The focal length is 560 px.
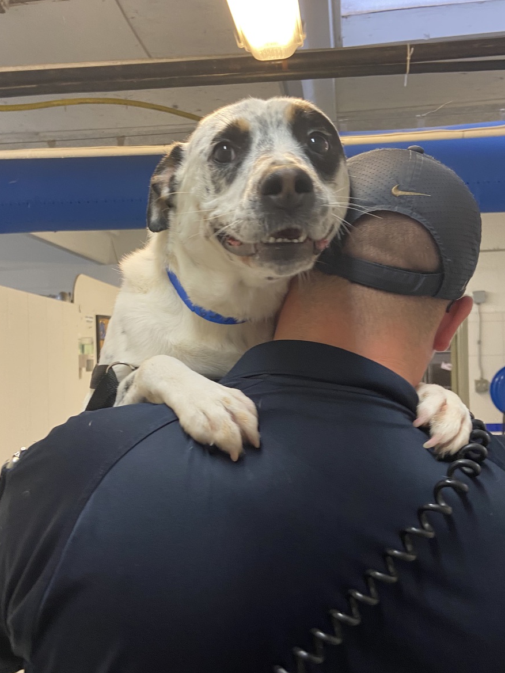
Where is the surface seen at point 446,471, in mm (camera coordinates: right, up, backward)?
(239, -167, -680)

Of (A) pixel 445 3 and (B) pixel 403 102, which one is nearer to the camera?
(A) pixel 445 3

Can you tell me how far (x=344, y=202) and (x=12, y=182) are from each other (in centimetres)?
167

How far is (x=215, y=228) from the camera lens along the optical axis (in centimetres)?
111

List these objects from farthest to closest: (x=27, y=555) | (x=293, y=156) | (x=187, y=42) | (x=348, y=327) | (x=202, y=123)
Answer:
(x=187, y=42) > (x=202, y=123) > (x=293, y=156) > (x=348, y=327) > (x=27, y=555)

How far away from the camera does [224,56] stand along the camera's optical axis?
1.83 meters

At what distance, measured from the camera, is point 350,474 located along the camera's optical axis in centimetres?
64

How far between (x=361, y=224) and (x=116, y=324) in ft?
2.24

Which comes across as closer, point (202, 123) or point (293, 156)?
point (293, 156)

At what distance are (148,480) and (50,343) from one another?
8.86 ft

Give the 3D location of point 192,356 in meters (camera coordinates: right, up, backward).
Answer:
(-0.13, -0.04, -1.21)

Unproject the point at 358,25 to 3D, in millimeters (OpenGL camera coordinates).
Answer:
(473, 1385, -2559)

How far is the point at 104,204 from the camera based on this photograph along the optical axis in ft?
7.16

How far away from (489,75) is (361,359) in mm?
2772

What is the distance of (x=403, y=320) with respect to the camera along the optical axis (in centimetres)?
82

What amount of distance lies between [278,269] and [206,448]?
15.8 inches

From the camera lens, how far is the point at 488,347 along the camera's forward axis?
4.63 m

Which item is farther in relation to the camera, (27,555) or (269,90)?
(269,90)

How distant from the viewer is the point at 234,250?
1.05 metres

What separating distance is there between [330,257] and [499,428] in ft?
13.4

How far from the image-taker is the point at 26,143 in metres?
3.73

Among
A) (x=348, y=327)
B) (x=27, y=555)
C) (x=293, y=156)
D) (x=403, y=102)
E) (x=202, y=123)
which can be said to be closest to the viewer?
(x=27, y=555)

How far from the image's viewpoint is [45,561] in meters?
0.61
